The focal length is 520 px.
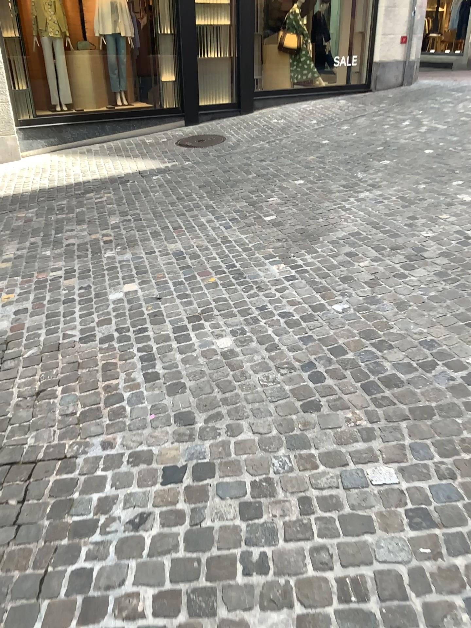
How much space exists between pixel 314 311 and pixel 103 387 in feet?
4.06

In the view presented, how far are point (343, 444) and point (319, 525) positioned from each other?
0.40 m

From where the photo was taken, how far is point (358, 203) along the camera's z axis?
4.56 meters

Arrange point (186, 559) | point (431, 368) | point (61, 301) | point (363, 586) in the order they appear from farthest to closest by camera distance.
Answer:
1. point (61, 301)
2. point (431, 368)
3. point (186, 559)
4. point (363, 586)

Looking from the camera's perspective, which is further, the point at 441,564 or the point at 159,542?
the point at 159,542

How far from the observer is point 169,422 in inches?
89.4

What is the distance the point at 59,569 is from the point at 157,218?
3.61 m

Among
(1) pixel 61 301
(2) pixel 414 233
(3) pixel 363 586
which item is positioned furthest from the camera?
(2) pixel 414 233

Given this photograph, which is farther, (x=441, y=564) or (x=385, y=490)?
(x=385, y=490)

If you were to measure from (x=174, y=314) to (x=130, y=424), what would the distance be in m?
0.99

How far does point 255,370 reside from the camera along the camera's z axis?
2.54 m

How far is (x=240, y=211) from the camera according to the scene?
187 inches

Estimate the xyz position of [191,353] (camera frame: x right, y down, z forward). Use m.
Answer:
(-0.22, 0.24, 2.73)

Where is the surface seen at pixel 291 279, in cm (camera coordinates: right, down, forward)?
(37, -18, 340)

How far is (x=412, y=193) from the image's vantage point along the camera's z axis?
15.2 feet

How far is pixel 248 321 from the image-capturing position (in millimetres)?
2971

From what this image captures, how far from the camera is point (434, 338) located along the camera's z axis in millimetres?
2605

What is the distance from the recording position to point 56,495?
1954 mm

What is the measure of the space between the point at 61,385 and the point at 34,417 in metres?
0.24

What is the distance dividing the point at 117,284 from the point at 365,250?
5.74 feet

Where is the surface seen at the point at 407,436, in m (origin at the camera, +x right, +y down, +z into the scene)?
(0.67, 0.50, 2.03)

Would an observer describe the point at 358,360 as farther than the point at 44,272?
No

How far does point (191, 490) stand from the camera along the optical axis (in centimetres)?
190
